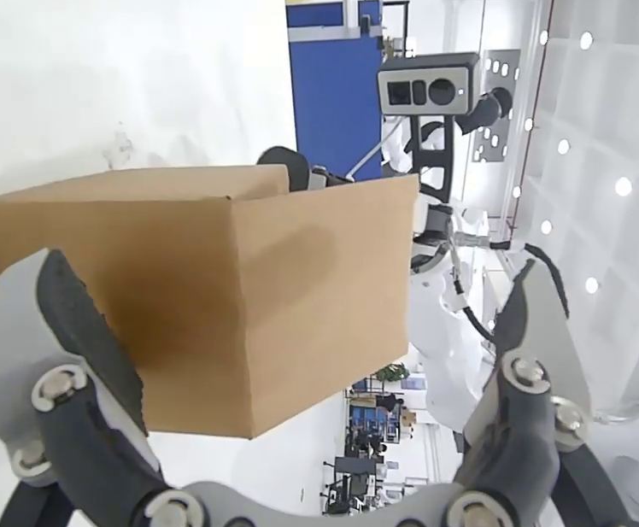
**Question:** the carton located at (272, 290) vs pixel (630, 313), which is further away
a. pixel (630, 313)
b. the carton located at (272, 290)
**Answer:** a

